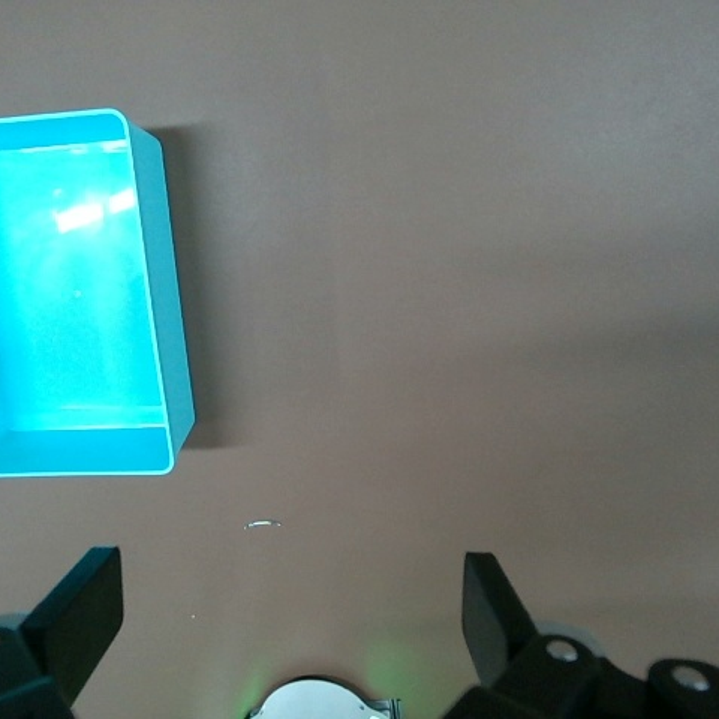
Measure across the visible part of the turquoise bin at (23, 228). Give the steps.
Real size ~ 32.5 cm
Edges: (5, 118), (48, 475)
Size in pixels = sqrt((48 - 5)**2 + (475 - 118)**2) = 360 px
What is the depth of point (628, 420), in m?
0.601
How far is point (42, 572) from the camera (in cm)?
70.3
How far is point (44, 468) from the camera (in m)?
0.565
